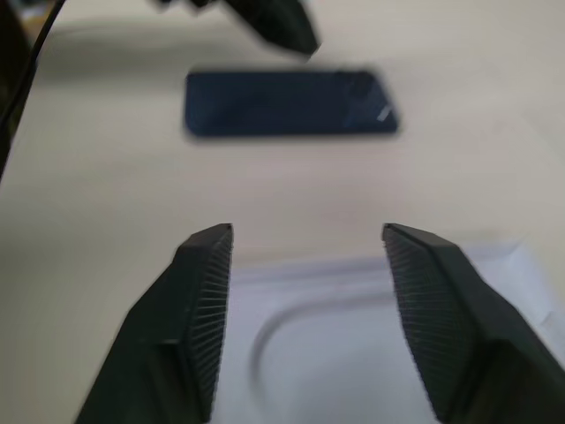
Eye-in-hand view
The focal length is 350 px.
Question: Estimate depth: point column 143, row 308.
Answer: 6.3 cm.

Question: Judge whether point column 309, row 304 lies more than 8 cm away from the camera. (Y/N)
Answer: Y.

Question: Please identify which of point column 276, row 344 and point column 433, row 276 is nearest the camera.
Answer: Point column 433, row 276.

Question: what is distance of point column 220, row 283 to the camera
Answer: 7.8 cm.

Question: camera to point column 181, row 81 distance pls
Answer: 27.7 cm.

